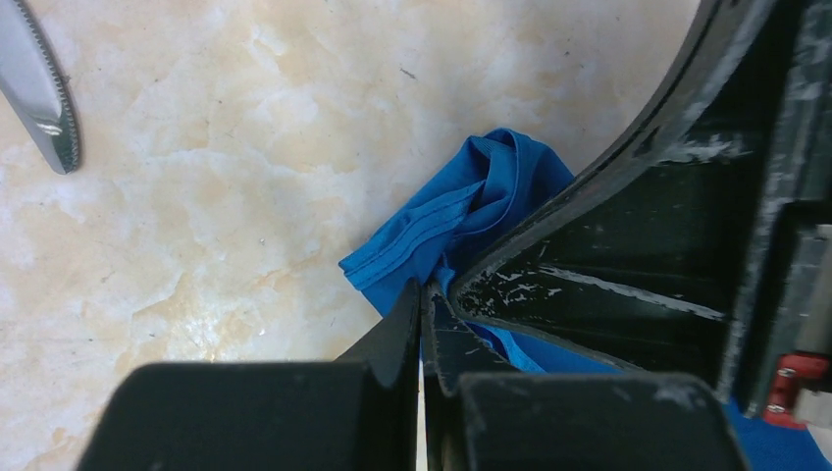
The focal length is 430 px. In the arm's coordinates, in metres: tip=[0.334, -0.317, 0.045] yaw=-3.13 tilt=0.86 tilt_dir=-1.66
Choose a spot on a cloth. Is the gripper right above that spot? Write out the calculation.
Cloth: at (503, 174)
Going straight down, the gripper lands at: (415, 281)
Gap right in the image ~ 0.029 m
Gap up in the image ~ 0.041 m
Image right, in the arm's axes = (cos(yaw), sin(yaw)) = (cos(-3.13), sin(-3.13)) = (-1.000, -0.012)
Image up, in the arm's axes = (-sin(yaw), cos(yaw)) = (0.012, -1.000)
Move = gap right * image right + gap up * image up = 0.029 * (-1.000, -0.012) + 0.041 * (0.012, -1.000) = (-0.029, -0.041) m
Target = tip + move = (0.334, -0.317) + (-0.029, -0.041) = (0.305, -0.358) m
Distance to move = sqrt((-0.029)**2 + (-0.041)**2) = 0.050 m
Lined up (within 0.02 m)? 0.050 >= 0.02, so no
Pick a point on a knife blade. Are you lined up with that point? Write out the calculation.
Knife blade: at (32, 88)
Going straight down, the gripper lands at: (415, 281)
Gap right in the image ~ -0.143 m
Gap up in the image ~ 0.073 m
Image right, in the arm's axes = (cos(yaw), sin(yaw)) = (cos(-3.13), sin(-3.13)) = (-1.000, -0.012)
Image up, in the arm's axes = (-sin(yaw), cos(yaw)) = (0.012, -1.000)
Move = gap right * image right + gap up * image up = -0.143 * (-1.000, -0.012) + 0.073 * (0.012, -1.000) = (0.144, -0.071) m
Target = tip + move = (0.334, -0.317) + (0.144, -0.071) = (0.478, -0.388) m
Distance to move = sqrt(0.144**2 + (-0.071)**2) = 0.161 m
Lined up (within 0.02 m)? 0.161 >= 0.02, so no
